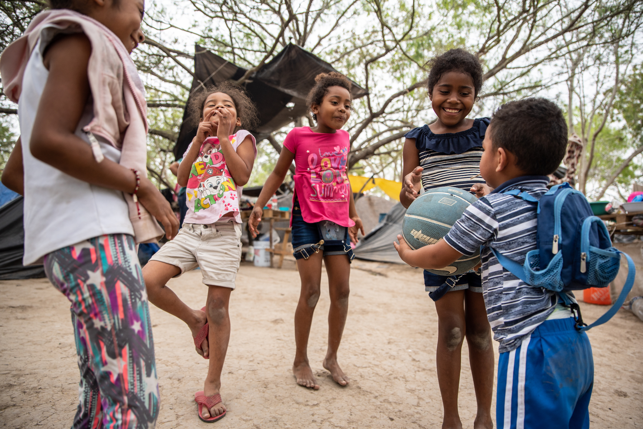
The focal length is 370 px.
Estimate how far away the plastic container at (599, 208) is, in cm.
642.2
